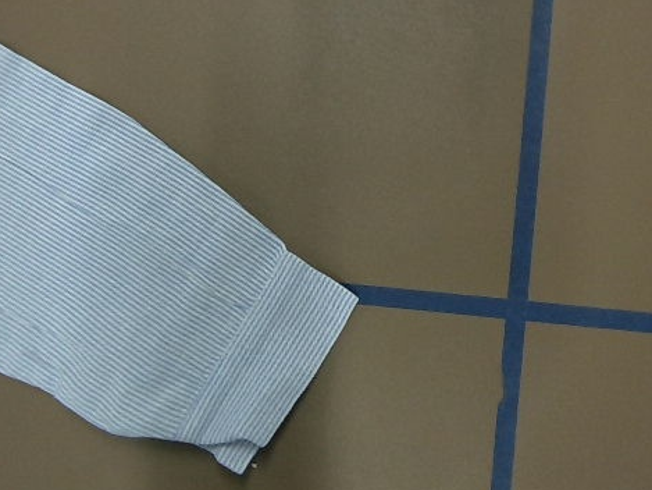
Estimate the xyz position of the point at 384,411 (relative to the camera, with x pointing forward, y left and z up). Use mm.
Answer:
(323, -29, -82)

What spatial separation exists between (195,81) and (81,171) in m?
0.074

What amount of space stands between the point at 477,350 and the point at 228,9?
0.698 feet

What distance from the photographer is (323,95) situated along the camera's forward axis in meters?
0.322

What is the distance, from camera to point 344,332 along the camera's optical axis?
32.5cm

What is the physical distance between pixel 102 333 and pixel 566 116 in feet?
0.838

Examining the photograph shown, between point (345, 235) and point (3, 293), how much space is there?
17.7 centimetres

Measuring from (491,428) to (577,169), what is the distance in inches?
5.30

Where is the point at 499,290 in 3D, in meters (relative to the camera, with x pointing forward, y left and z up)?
(0.320, -0.086, -0.022)

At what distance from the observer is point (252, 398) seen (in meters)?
0.316

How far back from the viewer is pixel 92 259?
0.328 meters

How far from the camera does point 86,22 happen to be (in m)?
0.326

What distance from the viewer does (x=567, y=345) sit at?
319 millimetres

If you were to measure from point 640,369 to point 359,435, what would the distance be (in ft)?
0.463

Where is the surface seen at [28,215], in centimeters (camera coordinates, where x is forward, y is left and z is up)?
(32.7, 15.2, 1.5)

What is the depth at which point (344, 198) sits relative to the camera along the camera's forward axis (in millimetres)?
323

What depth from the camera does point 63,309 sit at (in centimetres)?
32.8

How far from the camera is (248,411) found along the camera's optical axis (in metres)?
0.315
